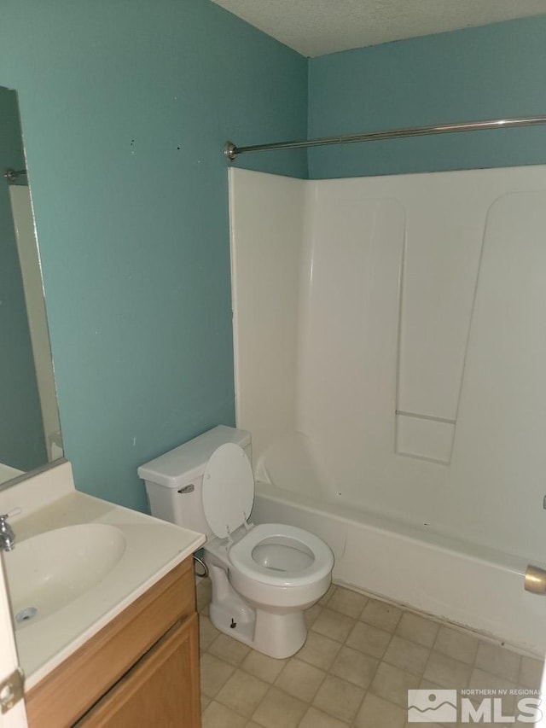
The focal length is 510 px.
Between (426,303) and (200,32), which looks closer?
(200,32)

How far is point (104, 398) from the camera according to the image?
175 centimetres

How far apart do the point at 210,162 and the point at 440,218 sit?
113cm

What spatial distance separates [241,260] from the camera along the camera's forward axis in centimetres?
232

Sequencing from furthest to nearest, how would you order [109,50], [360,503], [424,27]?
1. [360,503]
2. [424,27]
3. [109,50]

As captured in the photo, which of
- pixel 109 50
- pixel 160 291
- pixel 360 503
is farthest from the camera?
pixel 360 503

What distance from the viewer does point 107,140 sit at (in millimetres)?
1625

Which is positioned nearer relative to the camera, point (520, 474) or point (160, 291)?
point (160, 291)

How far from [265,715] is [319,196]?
2.31 metres

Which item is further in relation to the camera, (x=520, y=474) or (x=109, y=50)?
(x=520, y=474)

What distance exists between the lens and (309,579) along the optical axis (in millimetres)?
1833

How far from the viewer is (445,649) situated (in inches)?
79.9

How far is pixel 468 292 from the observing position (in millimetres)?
2461

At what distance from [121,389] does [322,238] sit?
1.44m

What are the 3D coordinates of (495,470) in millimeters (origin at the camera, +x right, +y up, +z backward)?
(1093, -524, -2521)

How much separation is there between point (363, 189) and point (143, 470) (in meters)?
1.73

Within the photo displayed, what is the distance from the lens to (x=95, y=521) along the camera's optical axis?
145 centimetres

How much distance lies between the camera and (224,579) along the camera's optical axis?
2.14m

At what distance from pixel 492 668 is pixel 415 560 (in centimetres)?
46

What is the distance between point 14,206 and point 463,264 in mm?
1927

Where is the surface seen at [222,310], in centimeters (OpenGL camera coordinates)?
(-23, 24, -228)

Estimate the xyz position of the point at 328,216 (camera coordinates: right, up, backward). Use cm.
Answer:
(29, 78, -270)

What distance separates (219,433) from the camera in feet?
7.31
